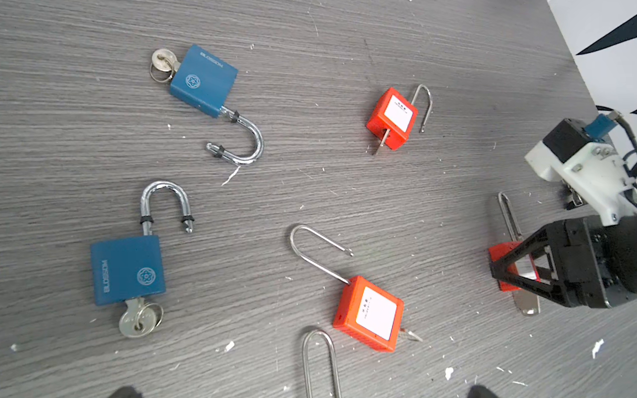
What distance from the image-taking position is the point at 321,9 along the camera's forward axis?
37.3 cm

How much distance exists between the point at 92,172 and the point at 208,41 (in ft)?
0.481

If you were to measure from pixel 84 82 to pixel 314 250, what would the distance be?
0.665ft

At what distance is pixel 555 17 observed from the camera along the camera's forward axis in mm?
736

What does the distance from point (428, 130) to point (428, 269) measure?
153mm

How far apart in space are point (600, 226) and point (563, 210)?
0.682 feet

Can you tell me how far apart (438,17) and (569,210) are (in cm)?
30.3

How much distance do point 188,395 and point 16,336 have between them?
0.320ft

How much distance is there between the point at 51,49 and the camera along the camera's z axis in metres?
0.225

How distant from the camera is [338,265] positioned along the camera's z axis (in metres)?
0.274

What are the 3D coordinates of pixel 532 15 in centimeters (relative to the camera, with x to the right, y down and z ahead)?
(37.9, -30.4, 63.5)

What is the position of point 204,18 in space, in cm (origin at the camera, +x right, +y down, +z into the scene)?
(-10.2, -14.8, 29.5)

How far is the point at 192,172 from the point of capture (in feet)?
0.795

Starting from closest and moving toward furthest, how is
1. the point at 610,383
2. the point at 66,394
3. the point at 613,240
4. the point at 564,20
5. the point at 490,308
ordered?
the point at 66,394, the point at 613,240, the point at 490,308, the point at 610,383, the point at 564,20

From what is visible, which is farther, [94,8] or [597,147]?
[597,147]

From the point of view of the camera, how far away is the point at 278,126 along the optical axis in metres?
0.293

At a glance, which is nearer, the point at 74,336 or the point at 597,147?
the point at 74,336

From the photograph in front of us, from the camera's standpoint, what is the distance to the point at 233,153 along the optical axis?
26.4 cm

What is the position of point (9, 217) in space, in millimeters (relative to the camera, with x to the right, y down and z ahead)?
(-180, 10, 181)

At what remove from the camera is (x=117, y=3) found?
0.261m

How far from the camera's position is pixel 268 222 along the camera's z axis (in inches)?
10.12

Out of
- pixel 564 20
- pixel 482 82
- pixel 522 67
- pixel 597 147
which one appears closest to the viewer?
pixel 597 147
